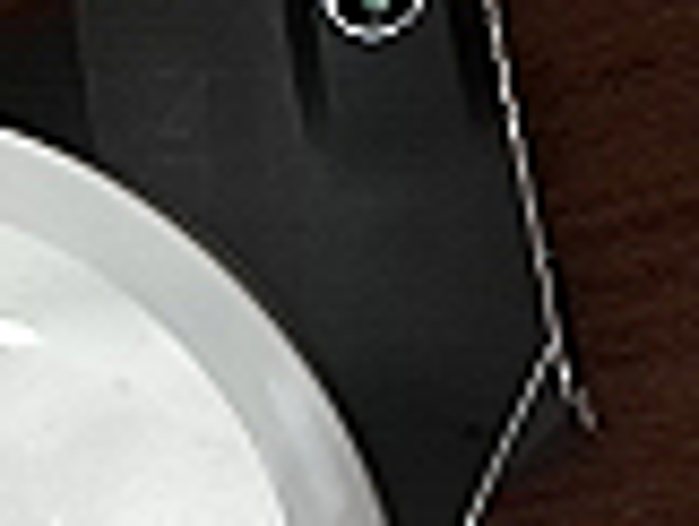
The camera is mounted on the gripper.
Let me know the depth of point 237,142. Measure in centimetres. 42.5
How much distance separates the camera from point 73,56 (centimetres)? 49.5
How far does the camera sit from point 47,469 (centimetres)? 15.2
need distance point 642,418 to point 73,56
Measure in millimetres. 427
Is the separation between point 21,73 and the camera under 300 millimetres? no
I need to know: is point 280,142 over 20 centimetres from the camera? yes
